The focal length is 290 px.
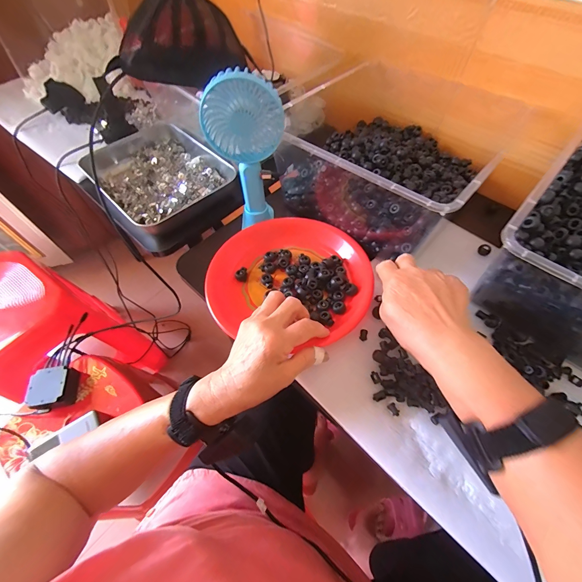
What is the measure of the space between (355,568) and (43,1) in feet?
4.30

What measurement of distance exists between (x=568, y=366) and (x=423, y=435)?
0.20m

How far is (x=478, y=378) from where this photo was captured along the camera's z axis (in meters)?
0.22

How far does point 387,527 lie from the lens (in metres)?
0.82

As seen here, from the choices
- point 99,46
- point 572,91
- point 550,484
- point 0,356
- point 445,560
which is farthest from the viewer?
point 99,46

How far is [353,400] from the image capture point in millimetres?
330

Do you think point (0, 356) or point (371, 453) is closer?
point (371, 453)

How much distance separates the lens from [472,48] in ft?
1.39

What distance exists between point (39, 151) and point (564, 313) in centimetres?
105.5

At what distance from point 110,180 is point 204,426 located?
0.50 meters

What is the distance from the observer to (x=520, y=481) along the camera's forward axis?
0.19 m

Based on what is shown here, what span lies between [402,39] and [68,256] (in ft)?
5.86

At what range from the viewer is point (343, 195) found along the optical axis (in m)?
0.45

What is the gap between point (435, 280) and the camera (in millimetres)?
294

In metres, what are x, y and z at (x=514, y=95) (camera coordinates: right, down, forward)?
(0.335, -0.294, 0.427)

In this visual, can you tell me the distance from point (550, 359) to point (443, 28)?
49.0cm

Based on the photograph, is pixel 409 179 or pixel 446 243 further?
pixel 446 243

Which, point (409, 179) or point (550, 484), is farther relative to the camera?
point (409, 179)

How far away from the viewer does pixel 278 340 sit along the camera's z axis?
28.2 centimetres

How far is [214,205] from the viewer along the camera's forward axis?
0.50 m

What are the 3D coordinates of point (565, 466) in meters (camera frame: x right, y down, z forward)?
(0.173, 0.110, 0.179)

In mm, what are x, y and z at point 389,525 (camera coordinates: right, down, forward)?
(283, 673, 819)

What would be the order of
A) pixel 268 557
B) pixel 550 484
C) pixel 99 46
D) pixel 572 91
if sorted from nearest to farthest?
pixel 550 484 → pixel 268 557 → pixel 572 91 → pixel 99 46
